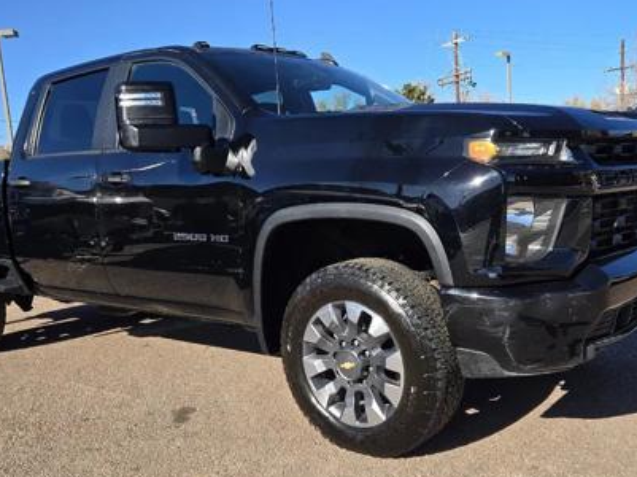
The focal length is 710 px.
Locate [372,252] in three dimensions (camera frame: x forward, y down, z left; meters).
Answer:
(3.47, 0.07, -0.27)

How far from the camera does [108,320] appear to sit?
6720 mm

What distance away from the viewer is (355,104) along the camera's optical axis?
421 centimetres

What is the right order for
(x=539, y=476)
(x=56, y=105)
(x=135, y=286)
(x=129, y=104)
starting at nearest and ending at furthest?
(x=539, y=476)
(x=129, y=104)
(x=135, y=286)
(x=56, y=105)

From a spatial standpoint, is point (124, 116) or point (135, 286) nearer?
point (124, 116)

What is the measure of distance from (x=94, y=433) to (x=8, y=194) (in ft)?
6.81

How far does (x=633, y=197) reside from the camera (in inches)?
125

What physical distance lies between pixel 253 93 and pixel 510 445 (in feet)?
7.18

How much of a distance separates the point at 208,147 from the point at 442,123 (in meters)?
1.27

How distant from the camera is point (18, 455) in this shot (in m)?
3.54

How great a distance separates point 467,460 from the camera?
3.06m

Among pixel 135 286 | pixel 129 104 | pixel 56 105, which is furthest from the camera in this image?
pixel 56 105

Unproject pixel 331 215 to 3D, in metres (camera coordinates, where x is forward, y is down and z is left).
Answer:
(3.12, -0.10, -0.06)

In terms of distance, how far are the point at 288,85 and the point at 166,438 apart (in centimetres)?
199

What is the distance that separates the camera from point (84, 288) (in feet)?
15.3

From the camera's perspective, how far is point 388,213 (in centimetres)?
293

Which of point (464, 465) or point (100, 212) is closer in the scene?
point (464, 465)

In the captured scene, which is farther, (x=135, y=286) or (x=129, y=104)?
(x=135, y=286)

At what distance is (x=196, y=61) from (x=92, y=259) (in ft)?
4.56

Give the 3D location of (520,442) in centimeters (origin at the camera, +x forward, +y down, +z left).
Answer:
(319, 95, -93)

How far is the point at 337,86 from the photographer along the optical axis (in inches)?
170

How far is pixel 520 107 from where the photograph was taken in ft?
9.92

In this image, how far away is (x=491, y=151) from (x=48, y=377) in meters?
3.52
